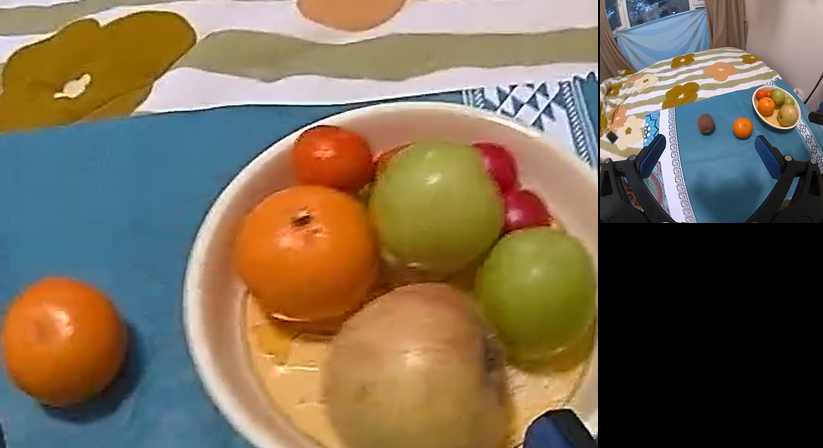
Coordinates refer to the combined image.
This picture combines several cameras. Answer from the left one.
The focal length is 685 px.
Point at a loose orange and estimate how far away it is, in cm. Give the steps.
Location: (66, 339)
Endpoints: (16, 297), (108, 388)
Size in the image = √((108 − 16)² + (388 − 297)²) = 129 px
Physical size ≈ 5.7 cm
Distance = focal length × physical size / size in the image = 685 × 5.7 / 129 = 30.3 cm
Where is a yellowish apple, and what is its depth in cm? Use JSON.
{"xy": [419, 381], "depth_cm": 20.6}
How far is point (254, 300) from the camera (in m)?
0.31
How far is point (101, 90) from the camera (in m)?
0.74
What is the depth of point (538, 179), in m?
0.31
